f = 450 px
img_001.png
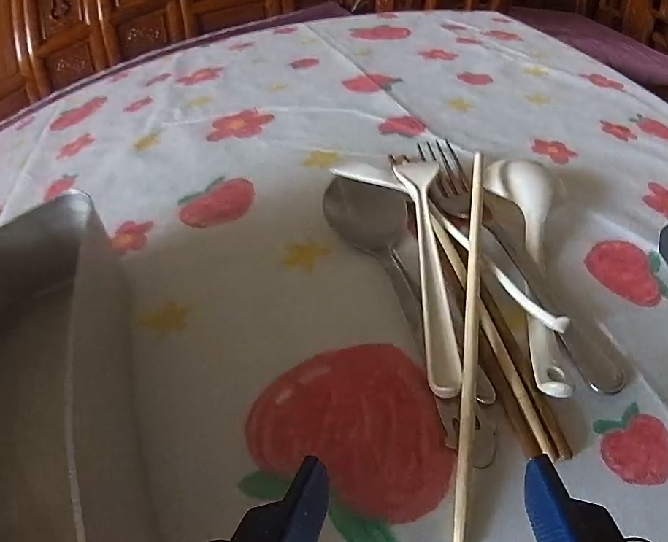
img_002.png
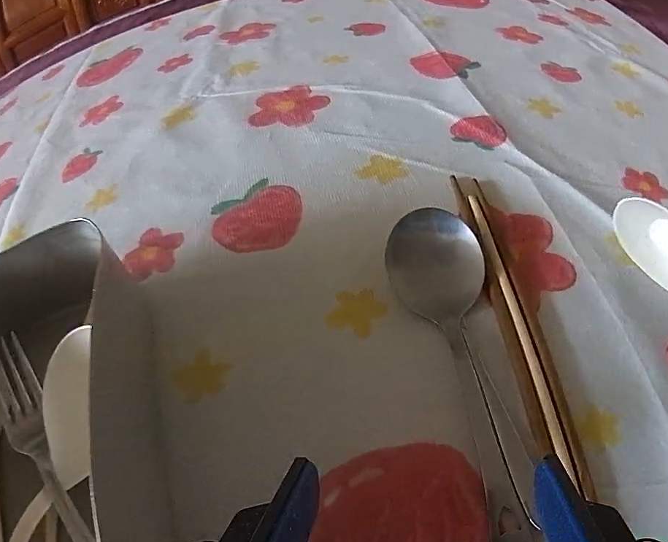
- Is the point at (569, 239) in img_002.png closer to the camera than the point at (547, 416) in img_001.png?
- no
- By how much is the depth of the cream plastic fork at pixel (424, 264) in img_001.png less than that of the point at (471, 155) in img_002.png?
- 5.3 centimeters
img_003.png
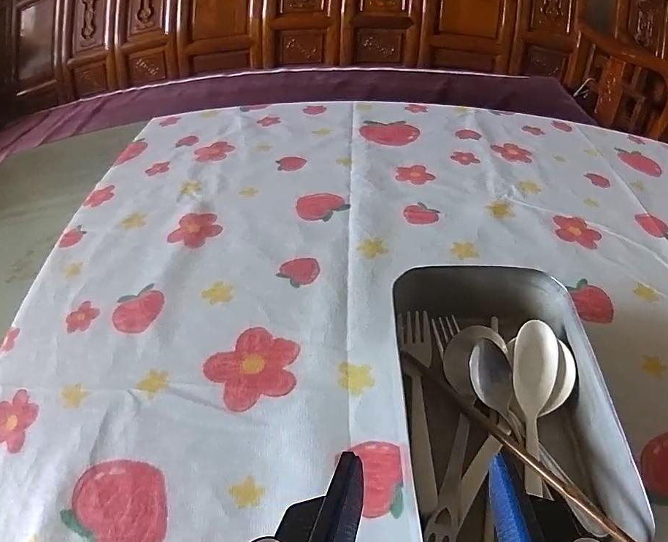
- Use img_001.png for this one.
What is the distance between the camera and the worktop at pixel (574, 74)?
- 41.7 centimeters
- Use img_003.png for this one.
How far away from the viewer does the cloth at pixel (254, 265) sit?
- 38.7 centimeters
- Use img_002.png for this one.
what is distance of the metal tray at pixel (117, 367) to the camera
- 14.8 centimeters
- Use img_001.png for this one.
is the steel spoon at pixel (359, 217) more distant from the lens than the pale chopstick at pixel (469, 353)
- yes
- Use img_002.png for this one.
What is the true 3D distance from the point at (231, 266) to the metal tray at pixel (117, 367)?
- 8.2 centimeters
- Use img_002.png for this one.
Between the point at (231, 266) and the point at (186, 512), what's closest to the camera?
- the point at (186, 512)
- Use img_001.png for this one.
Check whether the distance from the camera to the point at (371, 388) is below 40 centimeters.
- yes
